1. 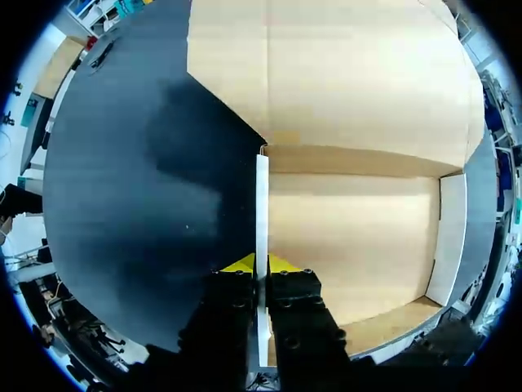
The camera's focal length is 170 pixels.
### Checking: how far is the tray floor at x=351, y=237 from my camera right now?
11.3 cm.

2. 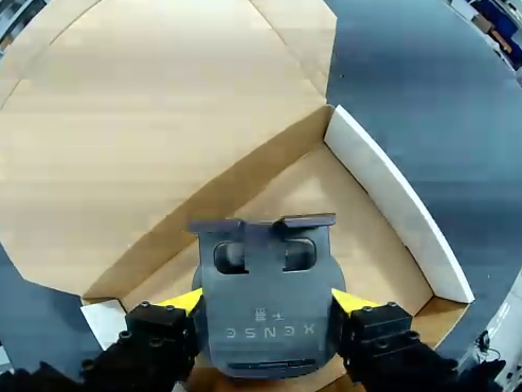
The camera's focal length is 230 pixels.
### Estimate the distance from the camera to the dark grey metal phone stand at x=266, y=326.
8.5 cm.

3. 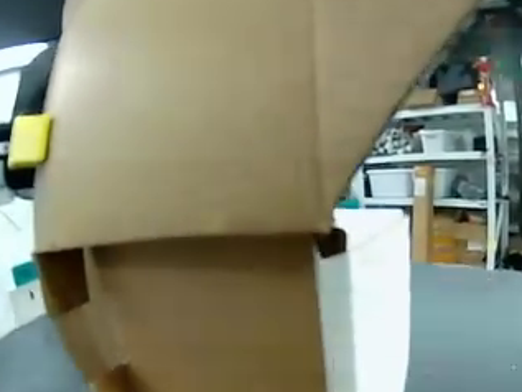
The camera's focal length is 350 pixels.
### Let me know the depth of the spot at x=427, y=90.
233.3 cm.

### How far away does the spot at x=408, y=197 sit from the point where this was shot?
252.5 cm.

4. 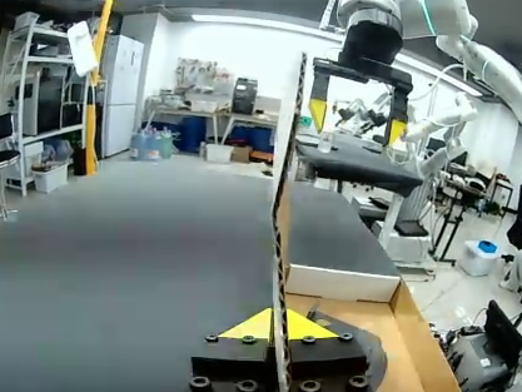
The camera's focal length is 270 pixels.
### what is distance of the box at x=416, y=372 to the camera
17.8 cm.

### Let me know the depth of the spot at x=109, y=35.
296.5 cm.

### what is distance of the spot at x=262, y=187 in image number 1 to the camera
8.6 cm.

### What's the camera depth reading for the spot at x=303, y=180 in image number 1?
11.6 cm.

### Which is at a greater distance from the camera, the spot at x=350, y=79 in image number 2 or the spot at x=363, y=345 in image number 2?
The spot at x=350, y=79 in image number 2.

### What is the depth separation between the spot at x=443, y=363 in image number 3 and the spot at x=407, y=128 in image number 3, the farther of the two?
242.0 cm.

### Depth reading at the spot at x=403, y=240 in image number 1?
10.8 cm.

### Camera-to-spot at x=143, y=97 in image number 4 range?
411.1 cm.

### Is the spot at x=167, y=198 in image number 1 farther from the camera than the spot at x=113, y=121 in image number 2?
Yes.

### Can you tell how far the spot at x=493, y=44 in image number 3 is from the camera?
259.9 cm.

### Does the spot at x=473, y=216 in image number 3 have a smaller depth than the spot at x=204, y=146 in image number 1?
No.

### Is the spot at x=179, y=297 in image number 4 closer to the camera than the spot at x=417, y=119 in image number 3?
Yes.

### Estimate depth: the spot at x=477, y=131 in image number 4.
457.2 cm.

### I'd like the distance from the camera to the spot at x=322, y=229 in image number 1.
11.5 cm.

